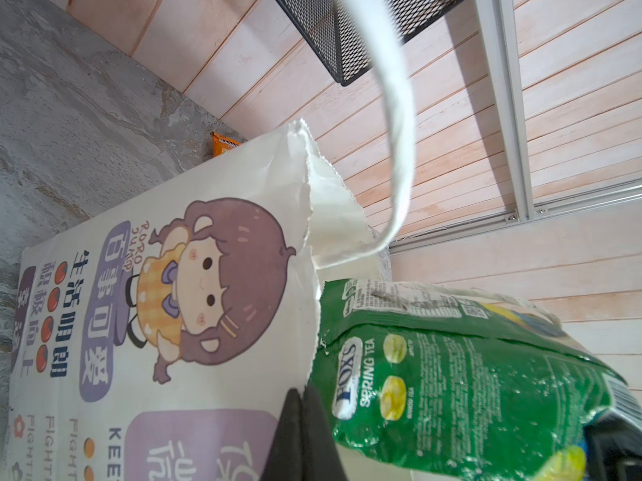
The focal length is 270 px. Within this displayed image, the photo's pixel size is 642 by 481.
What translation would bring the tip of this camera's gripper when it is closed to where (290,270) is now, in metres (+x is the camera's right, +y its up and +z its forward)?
(-0.005, 0.042, 0.002)

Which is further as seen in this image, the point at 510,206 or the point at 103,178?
the point at 510,206

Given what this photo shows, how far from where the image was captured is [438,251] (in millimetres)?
870

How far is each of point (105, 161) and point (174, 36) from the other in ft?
0.55

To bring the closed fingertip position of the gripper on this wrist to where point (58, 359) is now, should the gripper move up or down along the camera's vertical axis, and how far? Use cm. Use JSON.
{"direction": "down", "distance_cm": 1.8}

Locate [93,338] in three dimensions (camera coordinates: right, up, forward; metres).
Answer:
(-0.128, -0.052, 0.142)

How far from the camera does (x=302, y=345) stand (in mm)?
87

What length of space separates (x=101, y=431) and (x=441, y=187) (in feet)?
2.30

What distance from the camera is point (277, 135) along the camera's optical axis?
0.11m

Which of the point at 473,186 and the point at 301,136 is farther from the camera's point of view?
the point at 473,186

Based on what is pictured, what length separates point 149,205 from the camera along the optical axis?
5.57 inches

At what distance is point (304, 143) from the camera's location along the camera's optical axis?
0.11 m

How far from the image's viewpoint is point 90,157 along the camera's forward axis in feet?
0.92

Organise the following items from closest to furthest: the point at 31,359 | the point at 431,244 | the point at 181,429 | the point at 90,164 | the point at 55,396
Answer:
1. the point at 181,429
2. the point at 55,396
3. the point at 31,359
4. the point at 90,164
5. the point at 431,244

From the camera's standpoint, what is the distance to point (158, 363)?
0.11 metres

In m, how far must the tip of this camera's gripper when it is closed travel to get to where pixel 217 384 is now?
0.03

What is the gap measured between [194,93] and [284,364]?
1.417ft

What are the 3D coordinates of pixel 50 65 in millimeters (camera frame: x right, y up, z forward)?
(-287, 174, 269)

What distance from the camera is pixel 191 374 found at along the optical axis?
0.10 m

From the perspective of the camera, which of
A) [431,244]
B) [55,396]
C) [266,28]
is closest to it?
[55,396]

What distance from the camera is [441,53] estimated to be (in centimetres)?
38.0

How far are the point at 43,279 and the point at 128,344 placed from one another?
0.13m

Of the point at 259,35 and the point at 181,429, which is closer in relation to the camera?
the point at 181,429

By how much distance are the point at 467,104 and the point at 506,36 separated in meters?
0.14

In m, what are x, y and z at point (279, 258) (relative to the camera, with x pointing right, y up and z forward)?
(-0.016, -0.006, 0.099)

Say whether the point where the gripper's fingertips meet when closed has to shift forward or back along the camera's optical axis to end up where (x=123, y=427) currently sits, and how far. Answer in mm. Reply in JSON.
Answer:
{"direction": "forward", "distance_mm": 23}

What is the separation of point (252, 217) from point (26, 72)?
1.109ft
